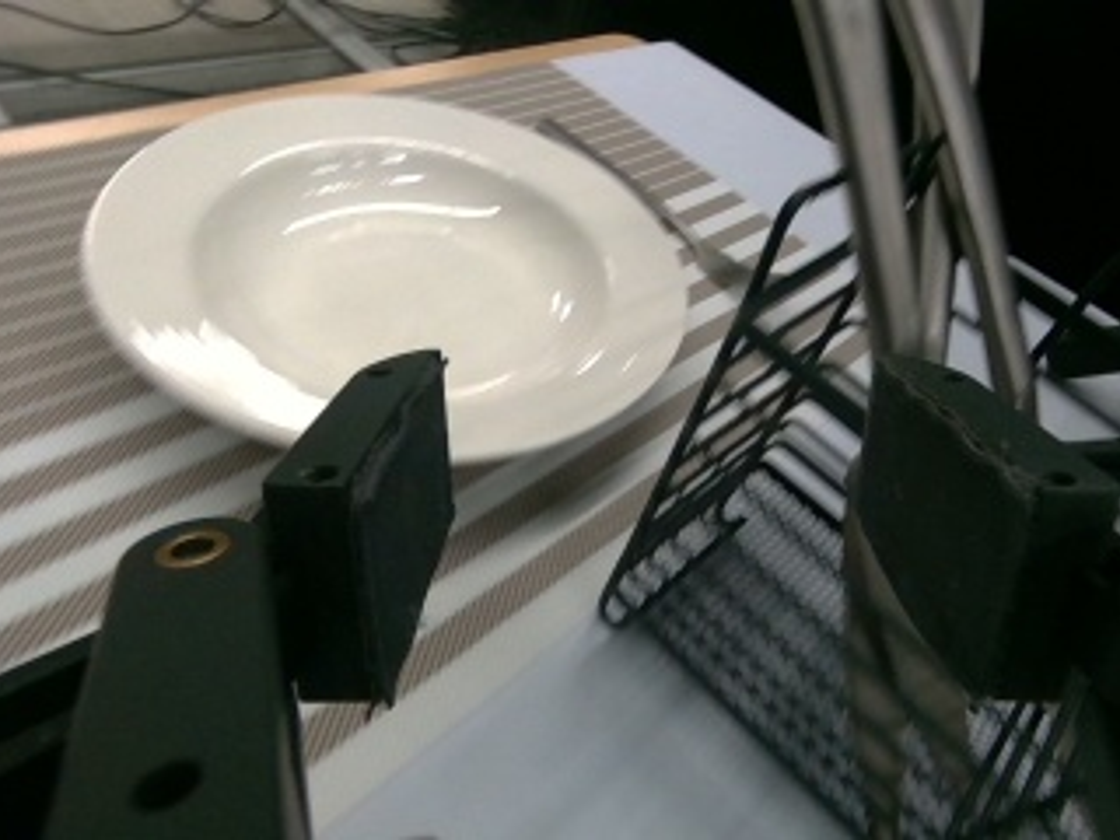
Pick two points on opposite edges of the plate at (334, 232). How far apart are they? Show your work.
Real span ≈ 20.4 cm
Edges: (81, 251), (685, 299)
Apparent span = √((685 − 81)² + (299 − 251)²) = 606 px
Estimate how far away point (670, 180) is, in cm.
42.6
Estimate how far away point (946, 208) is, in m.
0.173
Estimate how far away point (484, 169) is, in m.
0.340
